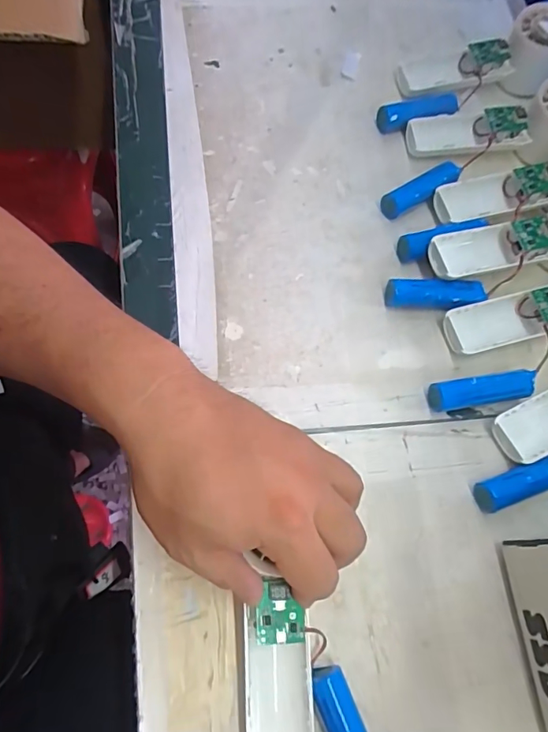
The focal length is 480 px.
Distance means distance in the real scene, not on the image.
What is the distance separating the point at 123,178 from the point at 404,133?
0.852 ft

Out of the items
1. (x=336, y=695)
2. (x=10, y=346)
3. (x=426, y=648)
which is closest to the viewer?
(x=10, y=346)

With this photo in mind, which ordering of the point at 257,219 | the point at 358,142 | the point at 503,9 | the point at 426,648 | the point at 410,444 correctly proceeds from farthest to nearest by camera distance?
1. the point at 503,9
2. the point at 358,142
3. the point at 257,219
4. the point at 410,444
5. the point at 426,648

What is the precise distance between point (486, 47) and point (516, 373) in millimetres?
313

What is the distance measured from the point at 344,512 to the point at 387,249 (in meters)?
0.243

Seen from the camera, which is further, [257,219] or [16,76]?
[16,76]

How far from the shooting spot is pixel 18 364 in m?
0.248

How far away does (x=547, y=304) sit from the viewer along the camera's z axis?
0.377 m

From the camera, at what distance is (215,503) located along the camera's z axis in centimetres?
21.8

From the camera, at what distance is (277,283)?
0.387 m

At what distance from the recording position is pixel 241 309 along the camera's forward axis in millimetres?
373

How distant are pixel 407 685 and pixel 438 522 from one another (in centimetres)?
10.2

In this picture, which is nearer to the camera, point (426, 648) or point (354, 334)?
point (426, 648)

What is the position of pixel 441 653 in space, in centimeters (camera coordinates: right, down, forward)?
(10.4, 18.1, 30.5)

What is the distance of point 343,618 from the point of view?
30.3 centimetres

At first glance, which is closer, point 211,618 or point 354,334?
point 211,618

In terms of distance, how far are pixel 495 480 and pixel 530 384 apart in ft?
0.251

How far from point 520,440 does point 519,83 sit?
343 mm

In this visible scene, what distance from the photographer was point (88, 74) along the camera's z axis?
58.5cm

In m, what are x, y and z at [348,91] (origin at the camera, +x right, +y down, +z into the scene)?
(0.067, -0.257, 0.469)

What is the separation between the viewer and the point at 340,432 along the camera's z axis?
1.144 ft

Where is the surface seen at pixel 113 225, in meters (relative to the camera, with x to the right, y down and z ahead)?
(-0.412, -0.354, 1.203)

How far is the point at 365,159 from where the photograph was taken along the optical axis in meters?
0.447
